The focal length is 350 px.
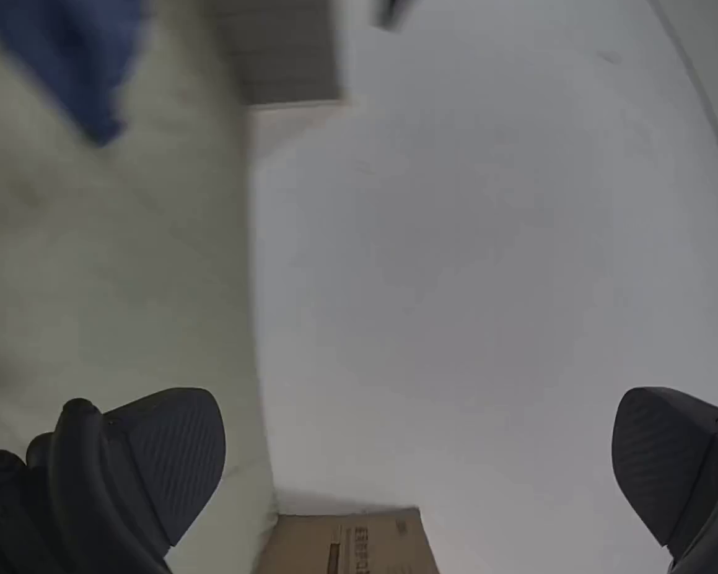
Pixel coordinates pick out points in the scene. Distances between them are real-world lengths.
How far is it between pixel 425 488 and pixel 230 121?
1.308m

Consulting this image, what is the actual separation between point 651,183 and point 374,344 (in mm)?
1449

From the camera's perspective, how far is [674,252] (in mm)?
1173

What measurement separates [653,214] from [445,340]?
1.142 metres

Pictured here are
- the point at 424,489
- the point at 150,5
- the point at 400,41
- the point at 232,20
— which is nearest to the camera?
the point at 150,5

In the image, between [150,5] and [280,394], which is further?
[280,394]

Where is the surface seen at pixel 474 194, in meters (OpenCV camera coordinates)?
(0.423, -0.337, 1.208)

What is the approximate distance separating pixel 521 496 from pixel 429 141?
4.639 feet

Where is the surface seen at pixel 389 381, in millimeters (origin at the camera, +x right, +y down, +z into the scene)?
(95, 322, 1168)

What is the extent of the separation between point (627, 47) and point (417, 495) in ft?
7.950

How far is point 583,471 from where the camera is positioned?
1.100 meters

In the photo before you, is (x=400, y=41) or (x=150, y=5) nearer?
(x=150, y=5)

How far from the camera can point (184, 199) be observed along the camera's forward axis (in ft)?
1.956

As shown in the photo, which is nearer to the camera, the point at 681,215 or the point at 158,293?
the point at 158,293

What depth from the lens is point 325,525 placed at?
1.080 metres

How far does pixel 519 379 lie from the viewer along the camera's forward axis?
115.1cm

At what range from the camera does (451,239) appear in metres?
1.198

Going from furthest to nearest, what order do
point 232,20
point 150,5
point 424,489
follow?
point 424,489
point 232,20
point 150,5

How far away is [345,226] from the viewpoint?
3.971 feet

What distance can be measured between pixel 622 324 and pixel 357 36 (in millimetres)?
1672

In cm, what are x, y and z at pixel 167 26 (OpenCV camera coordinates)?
(-34.1, -40.4, 42.1)

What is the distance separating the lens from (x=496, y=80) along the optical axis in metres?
1.240

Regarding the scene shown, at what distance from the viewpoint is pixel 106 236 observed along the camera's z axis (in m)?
0.381
